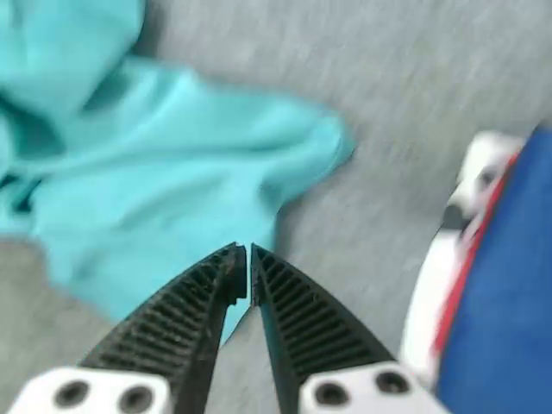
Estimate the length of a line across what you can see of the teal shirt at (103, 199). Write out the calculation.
True size: about 14.7 cm
Edge pixels: (55, 282), (180, 68)
Apparent size = sqrt((180 - 55)^2 + (282 - 68)^2) = 248 px
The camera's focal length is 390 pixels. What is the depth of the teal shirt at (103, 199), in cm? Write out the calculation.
Depth = focal length * true size / apparent size = 390 * 14.7 / 248 = 23.1 cm
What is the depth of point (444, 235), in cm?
22.0
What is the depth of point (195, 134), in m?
0.214
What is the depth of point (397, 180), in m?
0.226
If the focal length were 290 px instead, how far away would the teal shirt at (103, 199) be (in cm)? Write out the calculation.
Depth = focal length * true size / apparent size = 290 * 14.7 / 248 = 17.2 cm
